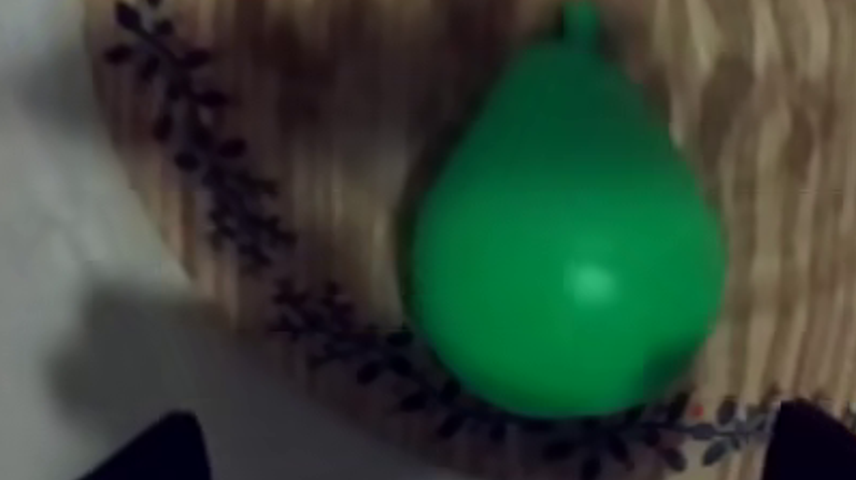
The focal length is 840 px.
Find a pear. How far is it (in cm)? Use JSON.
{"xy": [568, 250], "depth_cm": 16.2}
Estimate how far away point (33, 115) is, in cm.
22.6
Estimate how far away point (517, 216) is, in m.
0.166
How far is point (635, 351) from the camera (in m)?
0.166
